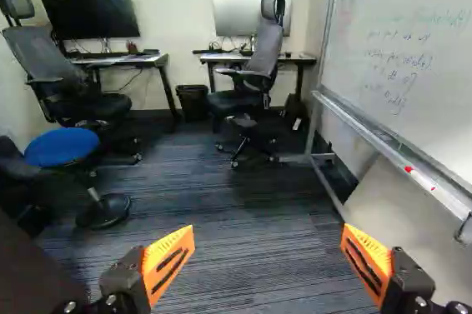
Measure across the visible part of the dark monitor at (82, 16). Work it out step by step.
True size ≈ 80.0 cm
Opposite edges: (49, 18), (134, 15)
Size in the image = √((134 - 49)² + (18 - 15)²) = 85 px
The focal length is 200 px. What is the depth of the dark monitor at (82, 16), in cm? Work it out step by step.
Distance from the camera = focal length × true size / size in the image = 200 × 80.0 / 85 = 188.2 cm
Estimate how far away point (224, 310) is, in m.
0.926
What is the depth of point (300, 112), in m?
2.437
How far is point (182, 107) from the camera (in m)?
2.559
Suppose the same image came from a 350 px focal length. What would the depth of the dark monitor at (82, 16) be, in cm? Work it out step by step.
Distance from the camera = focal length × true size / size in the image = 350 × 80.0 / 85 = 329.4 cm
